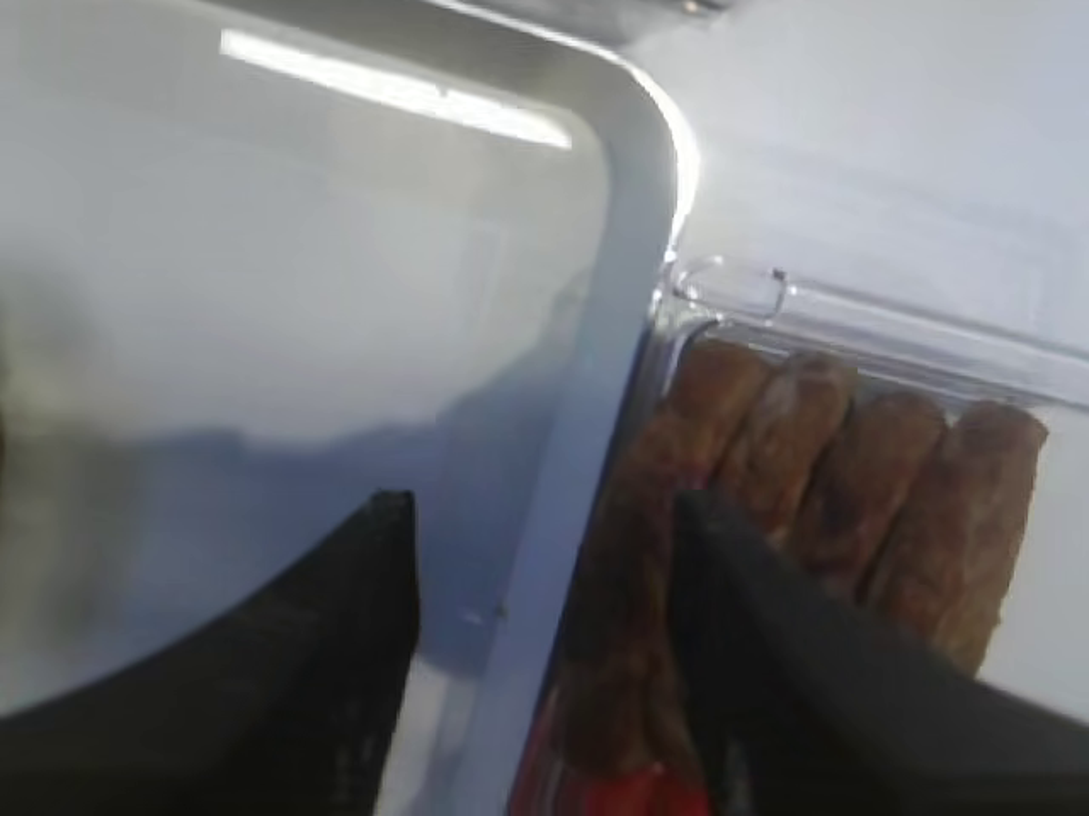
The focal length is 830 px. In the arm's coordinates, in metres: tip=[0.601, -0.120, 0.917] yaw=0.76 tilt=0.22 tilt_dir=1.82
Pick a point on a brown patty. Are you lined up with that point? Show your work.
Brown patty: pixel (620, 561)
Going straight down, the gripper lands at: (507, 417)
Offset right in the picture ≈ 0.016 m
Offset up in the picture ≈ -0.011 m
Picture right, in the arm's axes = (cos(yaw), sin(yaw)) = (cos(0.76), sin(0.76)) = (0.725, 0.689)
Picture up, in the arm's axes = (-sin(yaw), cos(yaw)) = (-0.689, 0.725)
Move = offset right × picture right + offset up × picture up = 0.016 × (0.725, 0.689) + (-0.011) × (-0.689, 0.725) = (0.019, 0.003) m
Target = tip + move = (0.601, -0.120) + (0.019, 0.003) = (0.620, -0.117) m
Distance to move = √(0.019² + 0.003²) = 0.019 m
Lined up (within 0.02 m)? 0.019 < 0.02, so yes
